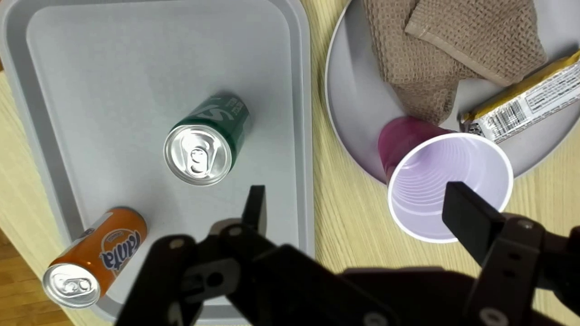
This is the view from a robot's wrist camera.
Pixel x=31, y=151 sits 0.377 m from the camera.
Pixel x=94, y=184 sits 0.387 m from the camera.
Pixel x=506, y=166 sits 0.239 m from the camera.
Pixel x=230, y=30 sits 0.324 m from the camera.
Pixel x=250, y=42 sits 0.328 m from the camera.
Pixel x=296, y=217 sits 0.397 m from the camera.
